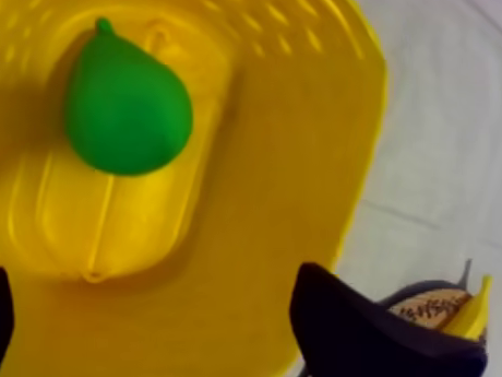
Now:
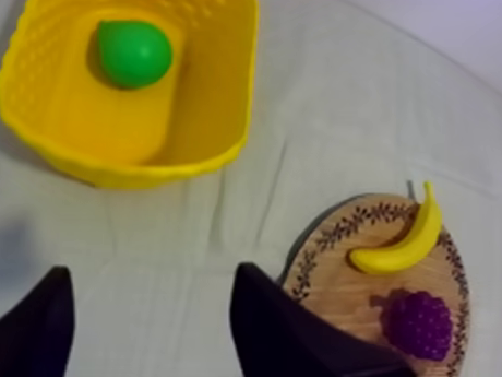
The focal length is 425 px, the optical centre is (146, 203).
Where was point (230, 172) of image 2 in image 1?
hidden
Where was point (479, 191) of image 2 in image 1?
out of view
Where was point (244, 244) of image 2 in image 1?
hidden
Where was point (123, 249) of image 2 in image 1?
hidden
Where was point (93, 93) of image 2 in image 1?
[74, 161]
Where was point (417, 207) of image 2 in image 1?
[464, 295]
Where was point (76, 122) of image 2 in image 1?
[48, 211]
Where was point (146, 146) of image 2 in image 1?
[153, 247]
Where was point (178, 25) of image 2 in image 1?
[227, 38]
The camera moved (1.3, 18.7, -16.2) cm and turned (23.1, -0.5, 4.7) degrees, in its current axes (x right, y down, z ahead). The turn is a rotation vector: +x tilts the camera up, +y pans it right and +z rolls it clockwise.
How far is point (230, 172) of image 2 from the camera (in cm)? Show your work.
Match in image 1: hidden, so can't triangulate
Depth ≈ 43.3 cm
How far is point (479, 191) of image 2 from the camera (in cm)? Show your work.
Match in image 1: out of view, so can't triangulate
Depth ≈ 48.8 cm
